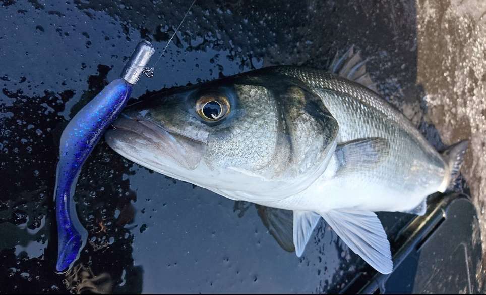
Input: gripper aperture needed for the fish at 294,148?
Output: The width of the fish at 294,148 is 10.9 cm.
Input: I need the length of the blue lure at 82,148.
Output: The actual length of the blue lure at 82,148 is close to 13.7 cm.
